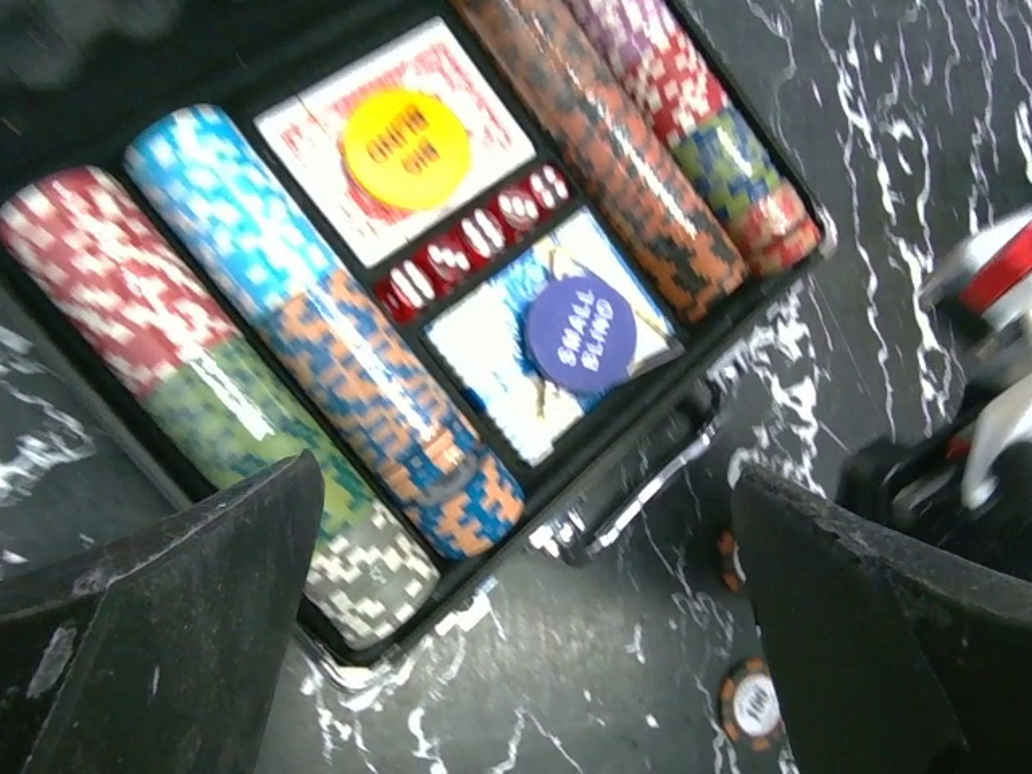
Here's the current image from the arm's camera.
Prompt: What width must the gripper clear to close on the yellow round button at 405,144 in inches?
Response: 1.9

Prompt: How far into the scene is the yellow round button at 405,144, counting from the camera in inches?
Response: 10.4

